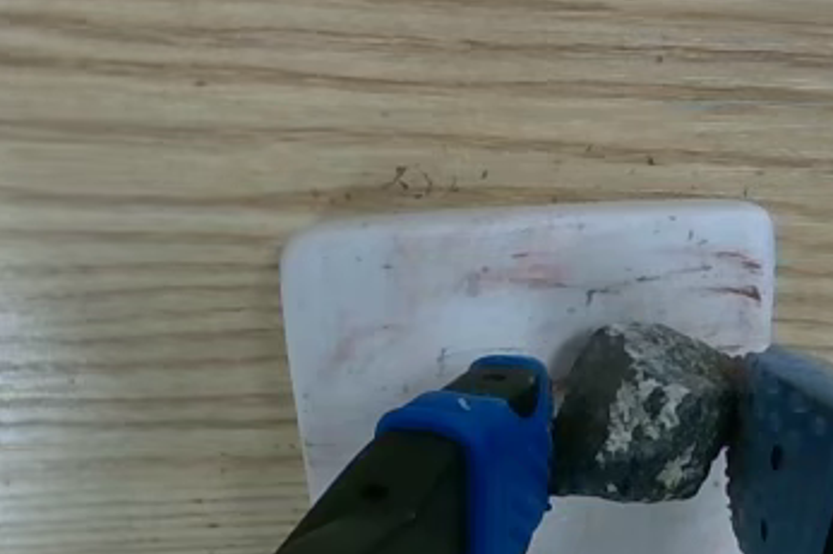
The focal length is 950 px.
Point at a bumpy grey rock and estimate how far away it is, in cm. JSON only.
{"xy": [646, 411], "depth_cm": 12.4}
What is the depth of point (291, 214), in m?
0.122
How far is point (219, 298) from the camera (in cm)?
12.6
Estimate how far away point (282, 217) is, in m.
0.122
